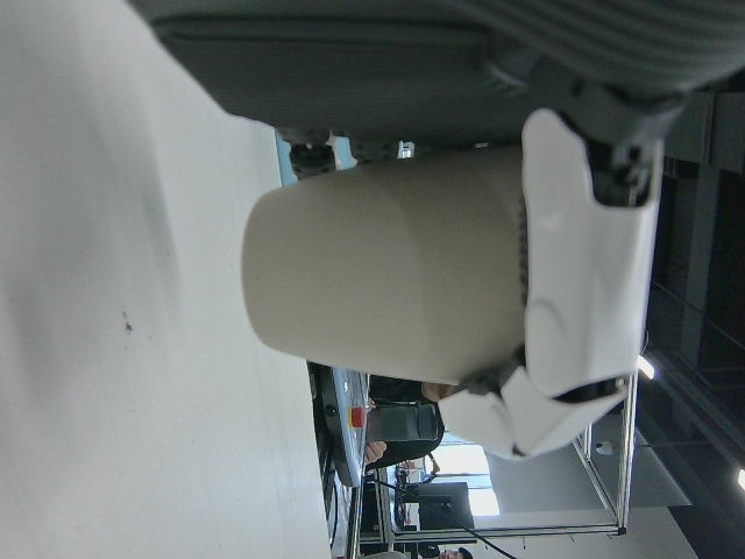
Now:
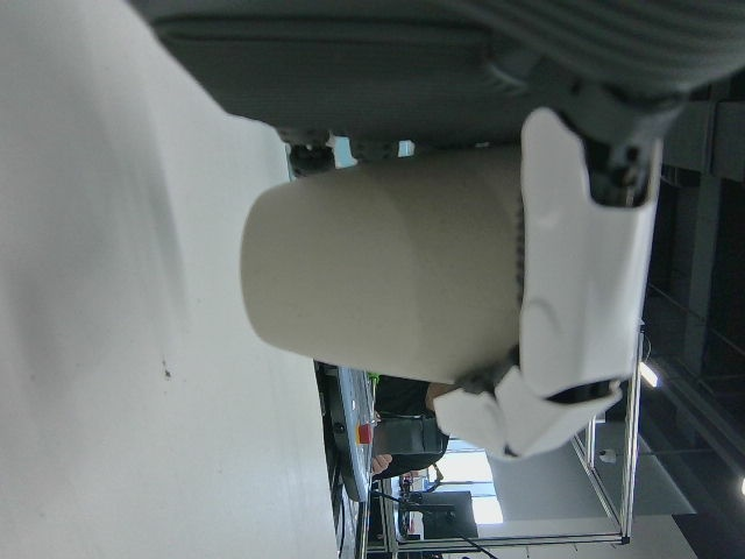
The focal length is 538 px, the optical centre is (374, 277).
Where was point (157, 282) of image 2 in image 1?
[116, 226]
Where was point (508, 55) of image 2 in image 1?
on the gripper
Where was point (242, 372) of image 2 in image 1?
[220, 339]
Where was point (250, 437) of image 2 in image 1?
[229, 409]
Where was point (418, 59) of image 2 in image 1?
on the gripper
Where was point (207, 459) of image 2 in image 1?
[177, 428]
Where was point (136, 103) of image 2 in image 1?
[90, 23]
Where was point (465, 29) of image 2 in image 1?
on the gripper
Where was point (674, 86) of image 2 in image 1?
on the gripper
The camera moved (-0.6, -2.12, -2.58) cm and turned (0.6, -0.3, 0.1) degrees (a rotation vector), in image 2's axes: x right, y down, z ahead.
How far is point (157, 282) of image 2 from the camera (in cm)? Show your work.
Same point in image 1: (116, 226)
Lens distortion: small
With the camera's turn undone = (116, 226) rotated by (-0.6, 0.3, -0.1) degrees = (120, 232)
Parallax in y = 232 - 282 = -50 px
Pixels from centre = 232 - 277 = -45 px
Depth = (focal length × move down - pixels from centre × move ahead) / parallax = (538 × (-2.12) - (-45) × (-2.58)) / (-50) = (-1140.56 - 116.1) / (-50) = -1256.66 / (-50) = 25.1 cm
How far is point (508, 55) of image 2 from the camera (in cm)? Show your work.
Same point in image 1: it moves with the camera, so can't triangulate
Depth ≈ 7.3 cm
